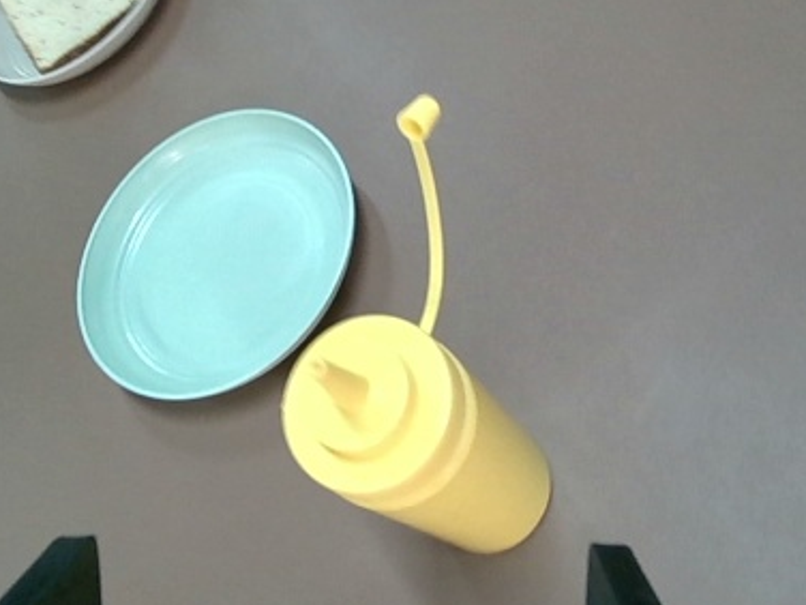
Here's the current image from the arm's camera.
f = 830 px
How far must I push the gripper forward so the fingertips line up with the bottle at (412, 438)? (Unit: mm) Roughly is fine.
99
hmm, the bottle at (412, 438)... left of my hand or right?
right
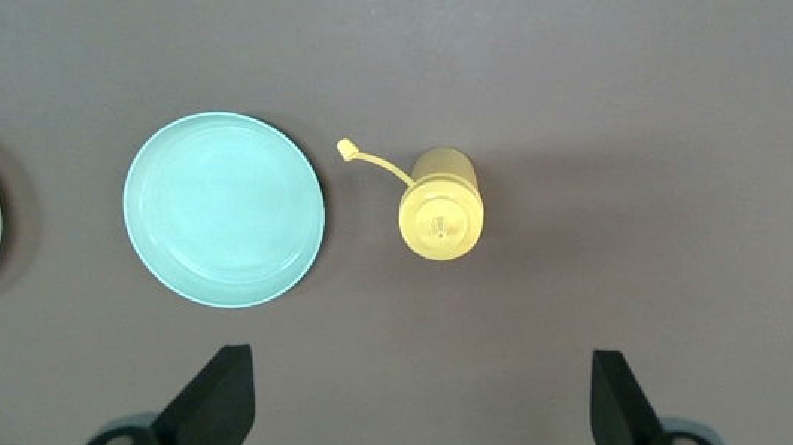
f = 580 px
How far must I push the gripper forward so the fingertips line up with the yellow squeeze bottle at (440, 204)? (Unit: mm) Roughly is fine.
248
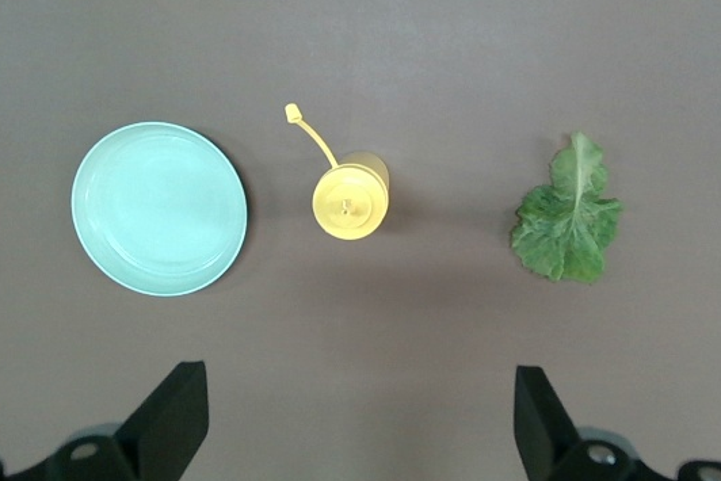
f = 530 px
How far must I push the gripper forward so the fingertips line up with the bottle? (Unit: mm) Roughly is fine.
274
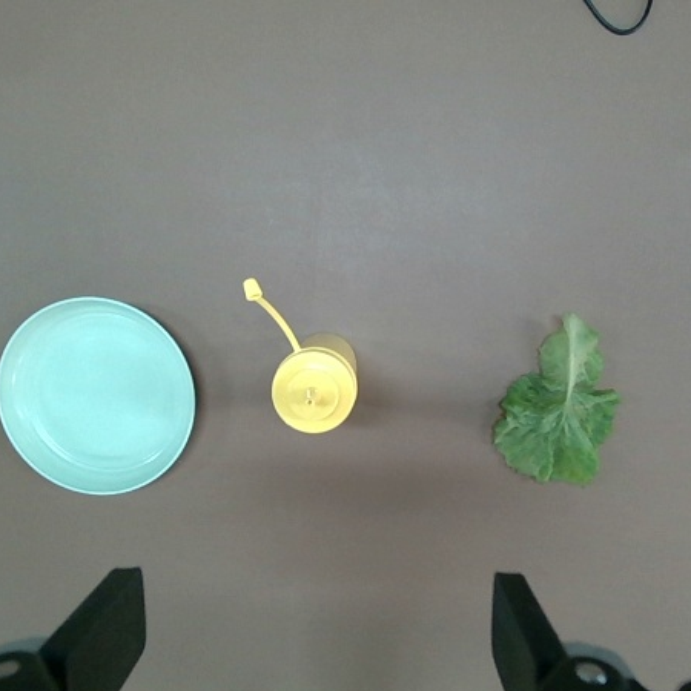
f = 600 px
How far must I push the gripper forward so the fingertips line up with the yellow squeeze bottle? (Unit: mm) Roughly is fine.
273
